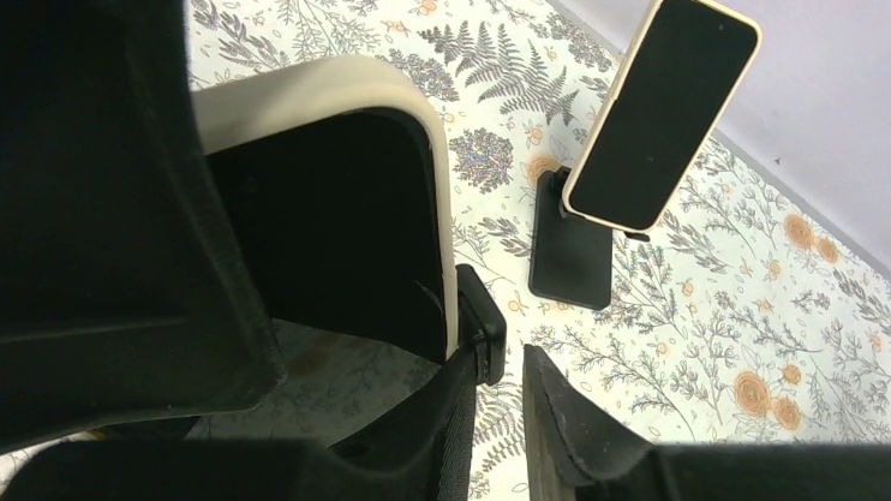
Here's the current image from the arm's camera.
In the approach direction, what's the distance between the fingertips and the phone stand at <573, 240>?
230mm.
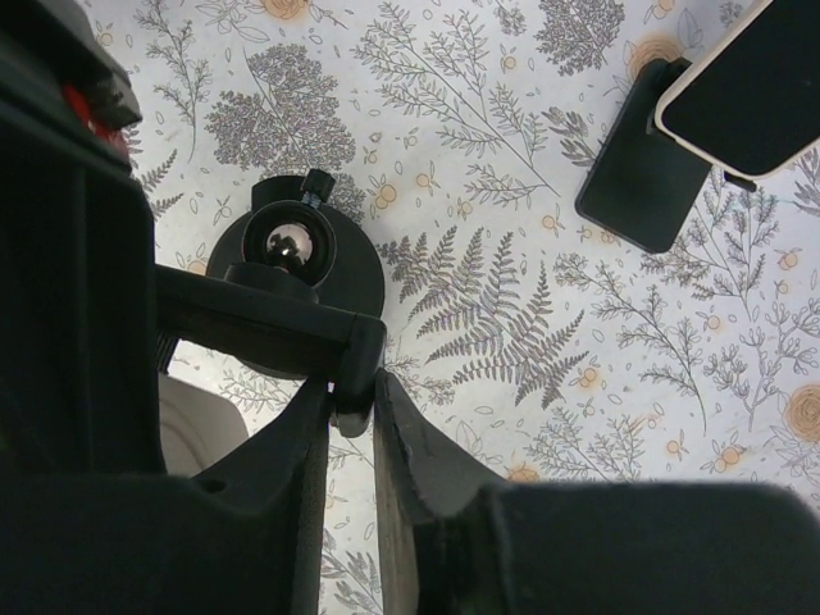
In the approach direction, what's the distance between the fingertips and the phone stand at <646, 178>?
220mm.
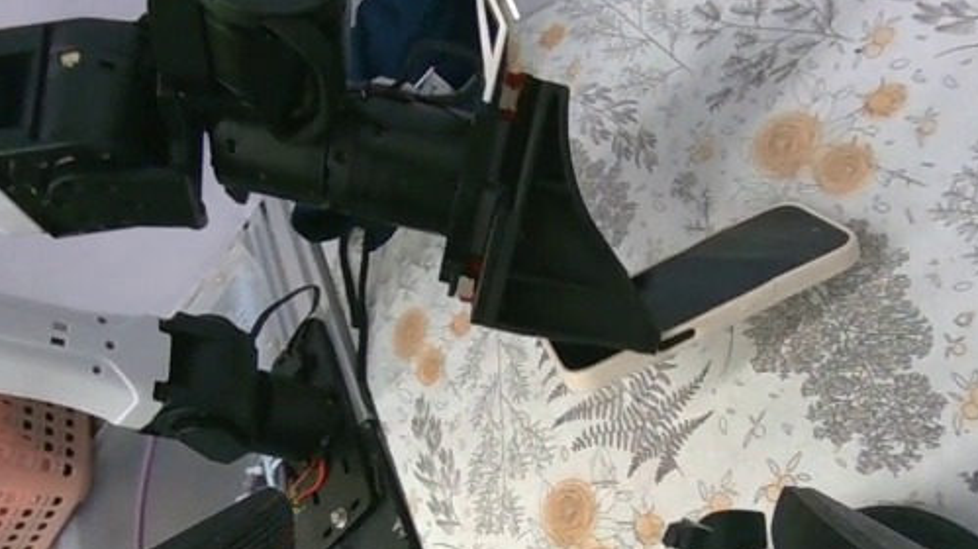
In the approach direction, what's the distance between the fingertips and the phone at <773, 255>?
221mm.
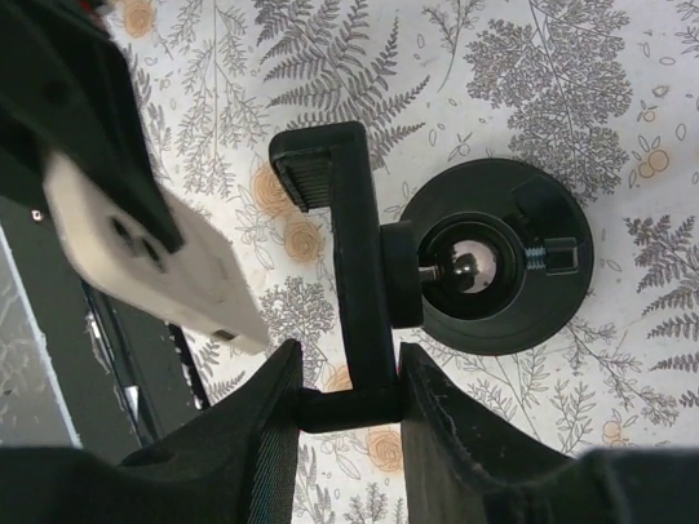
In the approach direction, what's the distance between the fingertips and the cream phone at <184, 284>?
57mm.
